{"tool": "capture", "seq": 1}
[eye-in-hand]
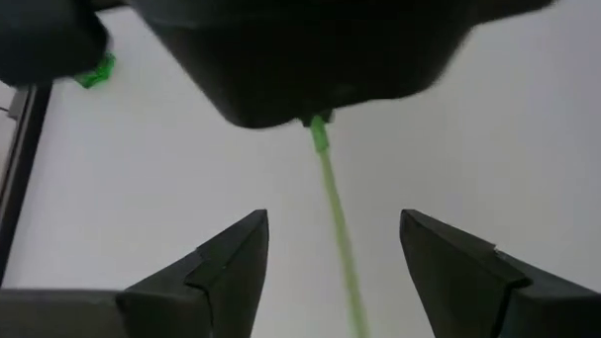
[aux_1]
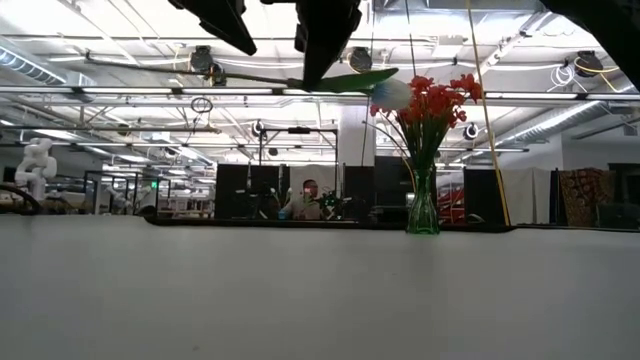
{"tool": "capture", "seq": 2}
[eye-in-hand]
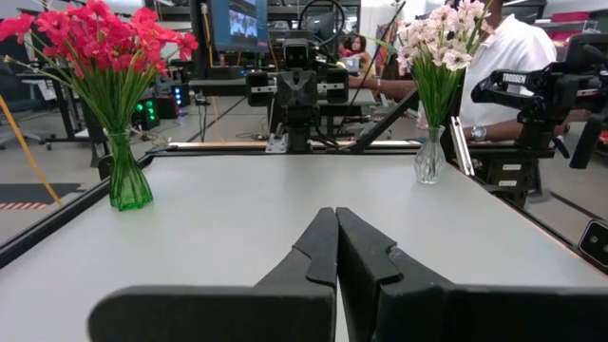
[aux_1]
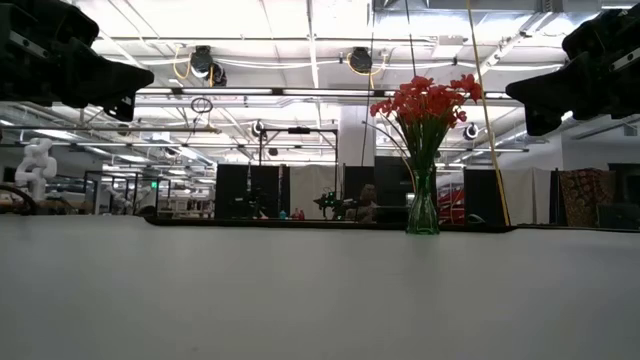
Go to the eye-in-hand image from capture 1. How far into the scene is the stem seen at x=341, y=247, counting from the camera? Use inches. 11.8 inches, roughly.
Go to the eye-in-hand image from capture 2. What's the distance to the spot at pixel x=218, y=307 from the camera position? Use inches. Around 1.4 inches.
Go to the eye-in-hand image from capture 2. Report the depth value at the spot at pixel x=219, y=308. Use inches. Estimated at 1.4 inches.
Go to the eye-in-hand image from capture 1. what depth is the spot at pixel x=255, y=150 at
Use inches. That's 13.9 inches.
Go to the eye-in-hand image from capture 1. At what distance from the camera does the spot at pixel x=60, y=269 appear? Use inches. I'd estimate 14.2 inches.
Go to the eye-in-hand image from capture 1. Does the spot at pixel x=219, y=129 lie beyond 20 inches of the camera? nope
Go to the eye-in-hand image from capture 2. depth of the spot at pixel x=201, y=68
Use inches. I'd say 54.5 inches.
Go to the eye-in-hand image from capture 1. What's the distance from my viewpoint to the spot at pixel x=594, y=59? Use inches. Roughly 12.0 inches.
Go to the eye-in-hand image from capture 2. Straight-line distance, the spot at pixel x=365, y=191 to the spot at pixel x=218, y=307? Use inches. Just about 22.1 inches.
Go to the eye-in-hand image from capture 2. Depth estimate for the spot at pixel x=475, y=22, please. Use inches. Looks like 18.0 inches.
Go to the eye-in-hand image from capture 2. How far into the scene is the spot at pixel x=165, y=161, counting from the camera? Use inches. Maybe 28.9 inches.
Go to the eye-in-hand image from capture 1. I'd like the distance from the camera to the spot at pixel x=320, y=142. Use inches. 13.3 inches.
